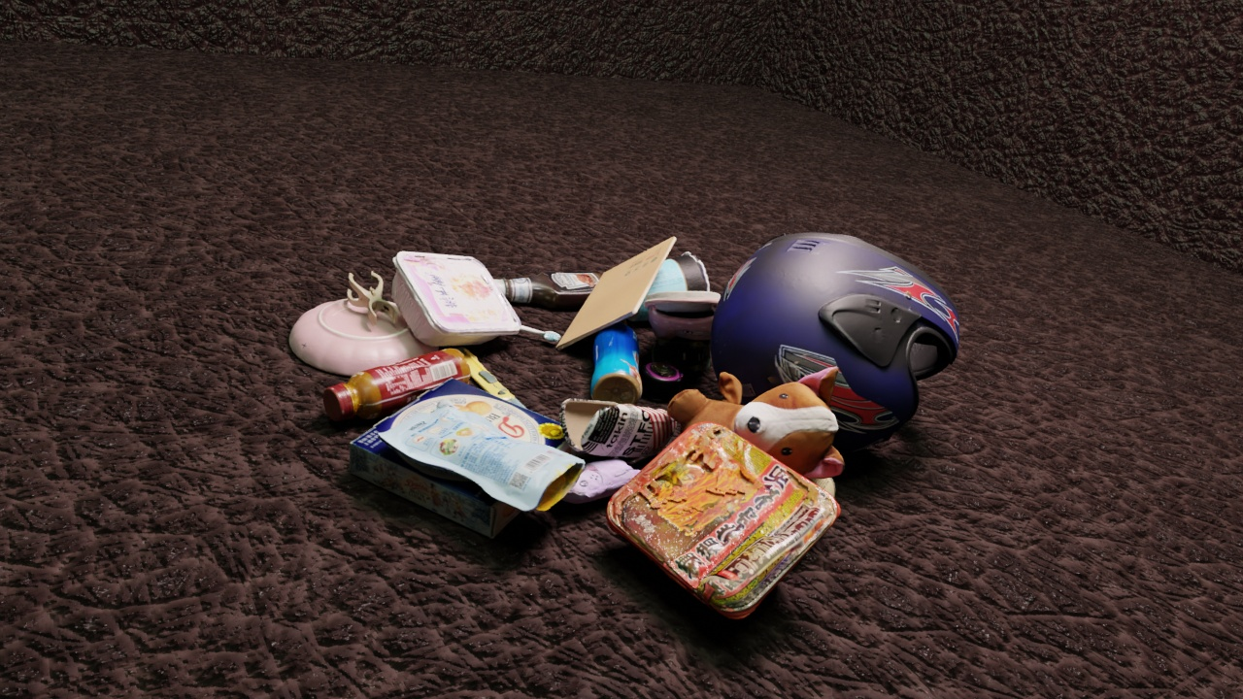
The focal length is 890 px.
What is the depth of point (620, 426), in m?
0.981
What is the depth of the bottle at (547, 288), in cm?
140.0
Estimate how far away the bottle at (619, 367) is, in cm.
121.1
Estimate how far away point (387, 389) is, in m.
1.022
